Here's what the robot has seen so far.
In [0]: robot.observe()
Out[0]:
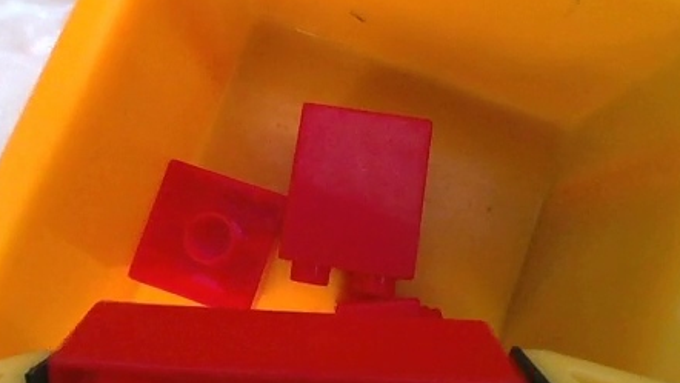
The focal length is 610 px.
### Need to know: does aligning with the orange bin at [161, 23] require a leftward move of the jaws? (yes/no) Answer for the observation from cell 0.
Yes

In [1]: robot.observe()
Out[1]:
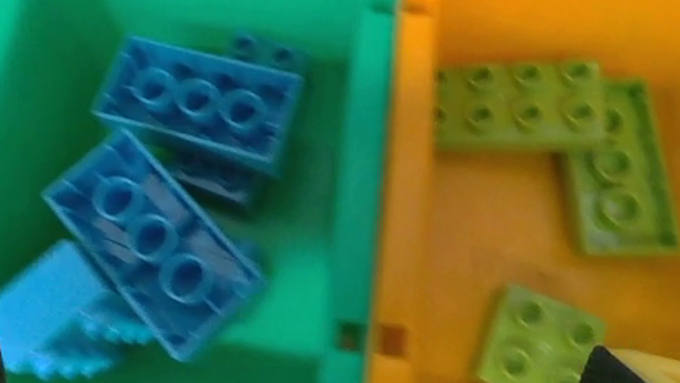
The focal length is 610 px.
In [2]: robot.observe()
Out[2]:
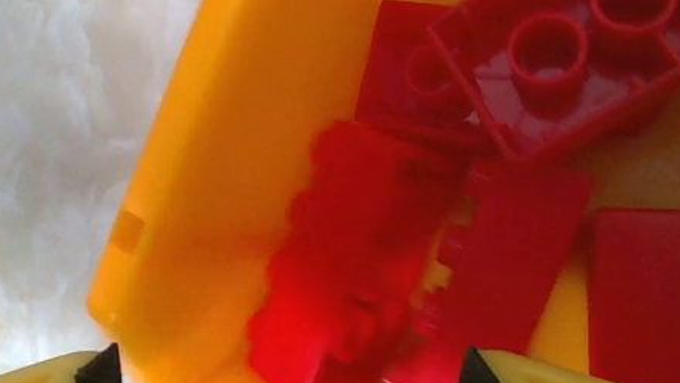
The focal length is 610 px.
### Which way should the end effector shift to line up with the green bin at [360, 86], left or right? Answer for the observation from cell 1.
right

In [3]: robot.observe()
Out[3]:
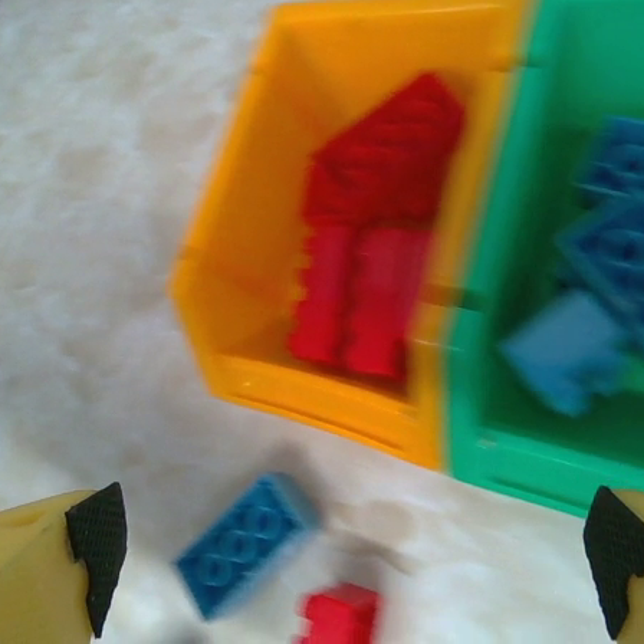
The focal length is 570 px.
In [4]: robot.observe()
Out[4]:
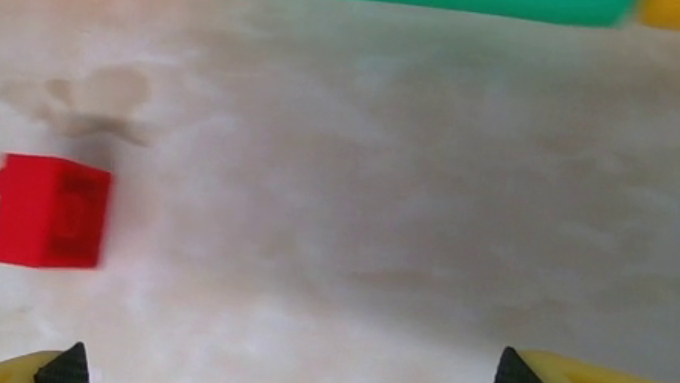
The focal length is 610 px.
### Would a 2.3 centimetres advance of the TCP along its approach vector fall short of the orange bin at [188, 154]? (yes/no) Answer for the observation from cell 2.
Yes

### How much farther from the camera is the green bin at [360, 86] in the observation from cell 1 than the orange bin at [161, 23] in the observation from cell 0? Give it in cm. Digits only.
3.4

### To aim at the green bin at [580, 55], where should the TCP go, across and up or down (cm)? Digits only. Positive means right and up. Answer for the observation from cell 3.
+8.6, +6.5

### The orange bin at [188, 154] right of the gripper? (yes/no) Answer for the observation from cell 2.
No

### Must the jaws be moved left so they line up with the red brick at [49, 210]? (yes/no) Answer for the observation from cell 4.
Yes

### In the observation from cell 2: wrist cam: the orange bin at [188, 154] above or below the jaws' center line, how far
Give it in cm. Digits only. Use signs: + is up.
+2.3

